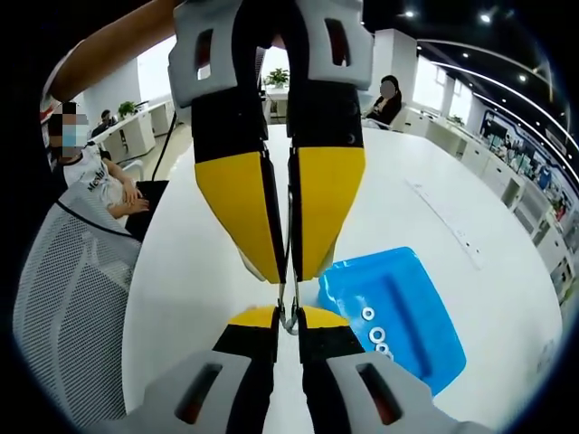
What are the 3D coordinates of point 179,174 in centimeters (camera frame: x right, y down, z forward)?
(-27.5, -11.6, 40.3)

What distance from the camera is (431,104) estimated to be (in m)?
3.13

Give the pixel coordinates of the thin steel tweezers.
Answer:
(296, 287)

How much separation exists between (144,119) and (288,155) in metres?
3.35

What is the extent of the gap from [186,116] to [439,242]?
382mm

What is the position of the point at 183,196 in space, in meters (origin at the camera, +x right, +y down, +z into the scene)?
(-0.216, -0.049, 0.337)

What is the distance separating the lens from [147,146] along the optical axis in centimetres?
239.4

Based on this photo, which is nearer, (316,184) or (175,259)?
(316,184)

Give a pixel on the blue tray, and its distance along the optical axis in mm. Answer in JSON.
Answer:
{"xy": [425, 308], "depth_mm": 158}

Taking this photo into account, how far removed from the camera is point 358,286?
0.21 m

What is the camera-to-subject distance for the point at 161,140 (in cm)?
283.2

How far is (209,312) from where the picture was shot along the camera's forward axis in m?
0.18

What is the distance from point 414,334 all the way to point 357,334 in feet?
0.25

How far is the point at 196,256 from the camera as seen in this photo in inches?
9.41

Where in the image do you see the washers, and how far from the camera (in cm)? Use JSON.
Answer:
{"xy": [375, 334], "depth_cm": 16.8}

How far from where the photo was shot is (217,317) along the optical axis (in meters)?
0.18

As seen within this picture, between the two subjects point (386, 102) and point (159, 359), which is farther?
point (386, 102)

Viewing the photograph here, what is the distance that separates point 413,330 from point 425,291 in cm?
5.1

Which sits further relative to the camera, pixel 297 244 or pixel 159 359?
pixel 159 359

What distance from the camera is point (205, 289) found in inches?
8.07
